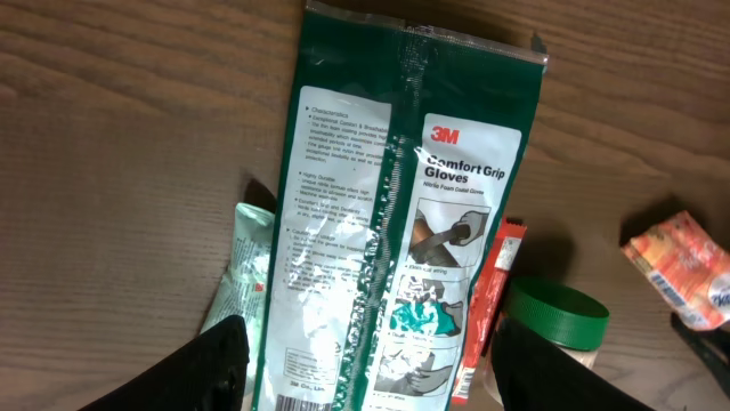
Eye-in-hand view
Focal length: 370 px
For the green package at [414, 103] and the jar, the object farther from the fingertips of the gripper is the jar.
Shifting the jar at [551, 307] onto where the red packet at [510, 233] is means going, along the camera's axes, 0.6 in left, 1.8 in up and 1.3 in forward.
